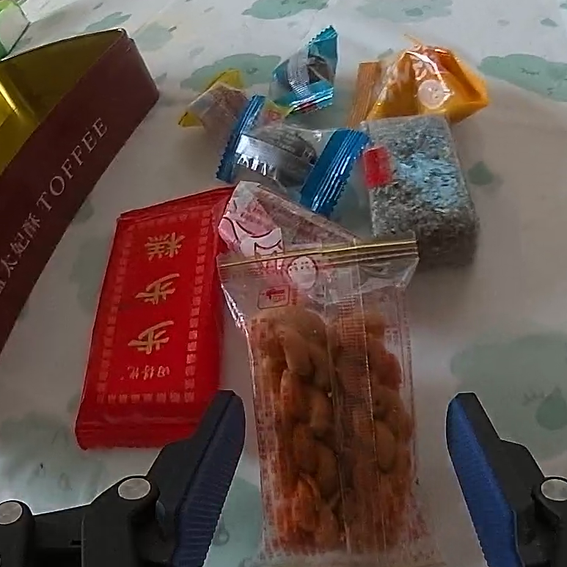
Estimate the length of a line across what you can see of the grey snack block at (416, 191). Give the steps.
Actual span ≈ 3.4 cm
Edge pixels: (369, 196), (468, 187)
Span in the image = √((468 - 369)² + (196 - 187)²) = 99 px
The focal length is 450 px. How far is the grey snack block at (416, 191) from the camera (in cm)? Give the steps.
Depth = focal length · actual span / span in the image = 450 · 3.4 / 99 = 15.5 cm
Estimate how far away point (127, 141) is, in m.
0.232
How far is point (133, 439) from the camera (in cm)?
13.9
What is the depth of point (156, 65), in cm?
27.4
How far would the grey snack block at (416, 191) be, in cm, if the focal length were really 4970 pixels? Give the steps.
Depth = focal length · actual span / span in the image = 4970 · 3.4 / 99 = 170.7 cm
